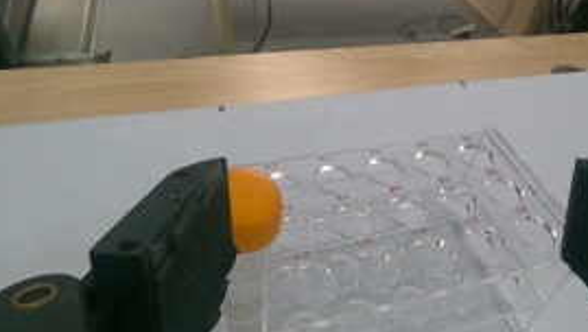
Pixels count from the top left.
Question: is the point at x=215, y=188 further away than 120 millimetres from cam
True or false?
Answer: false

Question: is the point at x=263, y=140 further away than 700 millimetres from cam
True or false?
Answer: false

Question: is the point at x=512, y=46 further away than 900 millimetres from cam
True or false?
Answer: false

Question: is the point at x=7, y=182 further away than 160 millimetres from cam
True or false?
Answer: true

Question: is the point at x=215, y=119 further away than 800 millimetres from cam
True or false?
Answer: false

